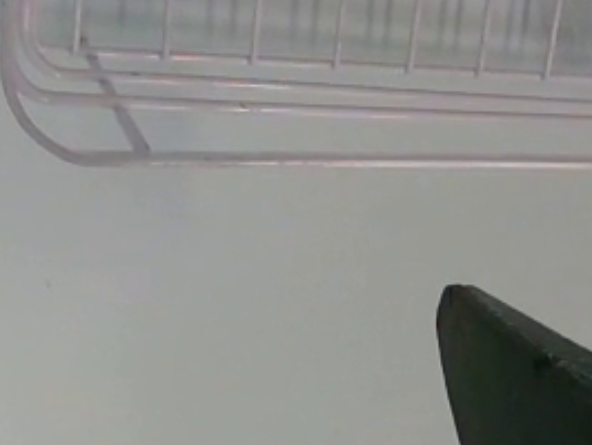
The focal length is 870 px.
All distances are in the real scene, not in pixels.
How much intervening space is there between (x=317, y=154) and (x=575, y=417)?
0.231 metres

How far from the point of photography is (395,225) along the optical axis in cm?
34.5

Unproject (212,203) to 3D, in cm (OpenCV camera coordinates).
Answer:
(-3.1, -0.7, 31.4)

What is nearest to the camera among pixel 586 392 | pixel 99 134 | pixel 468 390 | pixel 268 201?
pixel 586 392

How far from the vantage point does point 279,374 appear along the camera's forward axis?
13.39 inches

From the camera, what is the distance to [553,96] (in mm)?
359

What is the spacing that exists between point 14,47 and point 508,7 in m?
0.188

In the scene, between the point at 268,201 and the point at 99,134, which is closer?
the point at 99,134

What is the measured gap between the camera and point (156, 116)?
29.9cm

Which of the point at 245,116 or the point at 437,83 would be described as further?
the point at 437,83

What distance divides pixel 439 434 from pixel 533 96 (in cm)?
14.4

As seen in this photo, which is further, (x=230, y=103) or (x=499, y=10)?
(x=499, y=10)

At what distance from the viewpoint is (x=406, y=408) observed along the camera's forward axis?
0.366 metres

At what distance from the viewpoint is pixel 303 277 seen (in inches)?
13.18

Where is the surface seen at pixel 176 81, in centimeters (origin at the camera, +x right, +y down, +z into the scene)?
(-4.1, -4.9, 29.6)

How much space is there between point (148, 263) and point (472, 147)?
136 millimetres

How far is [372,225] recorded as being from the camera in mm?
341

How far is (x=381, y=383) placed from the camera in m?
0.359

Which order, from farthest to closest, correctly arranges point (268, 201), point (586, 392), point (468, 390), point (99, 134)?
point (268, 201), point (99, 134), point (468, 390), point (586, 392)

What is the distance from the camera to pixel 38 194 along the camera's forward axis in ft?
0.947

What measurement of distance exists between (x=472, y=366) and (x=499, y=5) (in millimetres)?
237

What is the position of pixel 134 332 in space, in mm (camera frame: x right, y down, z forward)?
(-59, 40, 313)

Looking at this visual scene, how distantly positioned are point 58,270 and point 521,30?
0.654ft
